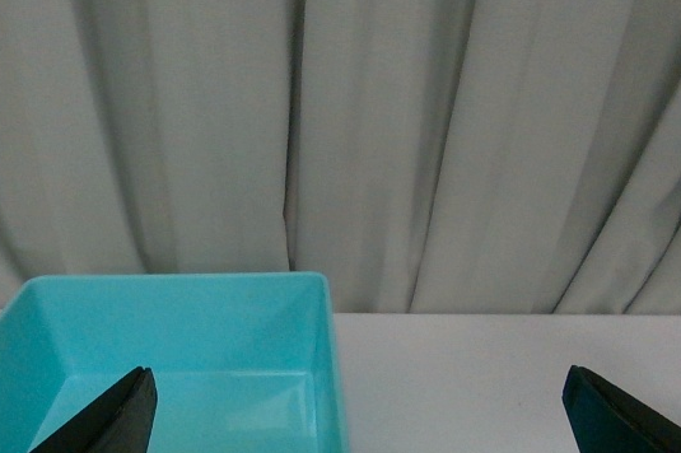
What's the approach-axis offset to the teal bin at pixel (329, 335) from the fingertips?
Answer: about 19.0 centimeters
